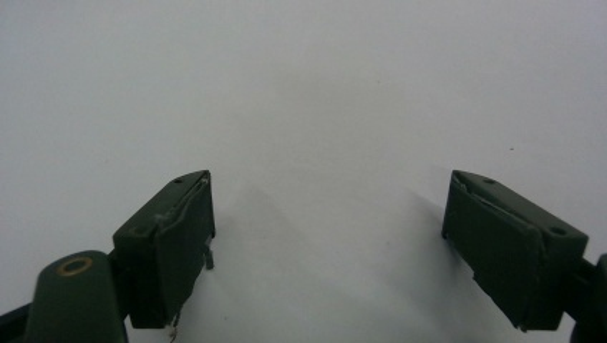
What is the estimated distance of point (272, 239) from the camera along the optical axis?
105 millimetres

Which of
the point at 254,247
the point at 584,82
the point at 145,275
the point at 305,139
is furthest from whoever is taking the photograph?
the point at 584,82

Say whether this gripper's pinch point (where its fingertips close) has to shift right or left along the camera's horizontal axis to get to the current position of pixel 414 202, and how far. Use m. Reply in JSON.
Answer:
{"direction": "right", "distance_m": 0.031}

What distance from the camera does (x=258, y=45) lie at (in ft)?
0.501

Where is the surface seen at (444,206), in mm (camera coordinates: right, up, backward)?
(51, -13, -112)

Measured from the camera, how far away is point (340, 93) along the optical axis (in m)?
0.138

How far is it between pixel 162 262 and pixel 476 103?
138mm

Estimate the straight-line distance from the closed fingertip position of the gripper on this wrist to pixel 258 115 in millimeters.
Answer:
45

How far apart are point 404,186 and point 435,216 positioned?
0.59 inches

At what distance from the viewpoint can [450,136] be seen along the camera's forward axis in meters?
0.128

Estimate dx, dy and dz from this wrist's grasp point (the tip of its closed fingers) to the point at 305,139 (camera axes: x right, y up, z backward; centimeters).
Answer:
(-0.8, 1.9, -1.3)

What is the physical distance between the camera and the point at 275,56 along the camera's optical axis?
149mm

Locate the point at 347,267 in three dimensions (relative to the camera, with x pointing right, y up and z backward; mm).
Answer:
(14, -31, -100)

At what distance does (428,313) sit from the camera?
0.094 meters

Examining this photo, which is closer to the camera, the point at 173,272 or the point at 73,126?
the point at 173,272

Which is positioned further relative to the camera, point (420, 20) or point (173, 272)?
point (420, 20)

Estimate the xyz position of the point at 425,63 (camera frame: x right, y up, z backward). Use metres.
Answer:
(0.059, 0.052, -0.149)

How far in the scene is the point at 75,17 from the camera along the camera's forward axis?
0.162m

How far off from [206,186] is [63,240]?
0.062 m

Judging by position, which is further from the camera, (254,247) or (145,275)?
(254,247)

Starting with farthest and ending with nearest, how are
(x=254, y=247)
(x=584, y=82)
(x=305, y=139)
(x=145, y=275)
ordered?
(x=584, y=82), (x=305, y=139), (x=254, y=247), (x=145, y=275)

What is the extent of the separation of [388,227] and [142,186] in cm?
9.0

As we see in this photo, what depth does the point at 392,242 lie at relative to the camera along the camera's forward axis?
10.5 centimetres

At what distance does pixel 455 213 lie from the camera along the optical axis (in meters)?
0.086

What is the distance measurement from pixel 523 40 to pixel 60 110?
0.730ft

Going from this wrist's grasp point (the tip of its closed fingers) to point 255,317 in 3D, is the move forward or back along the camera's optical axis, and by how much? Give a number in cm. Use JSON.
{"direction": "back", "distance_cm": 1.9}

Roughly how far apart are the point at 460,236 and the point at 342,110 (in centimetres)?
7.0
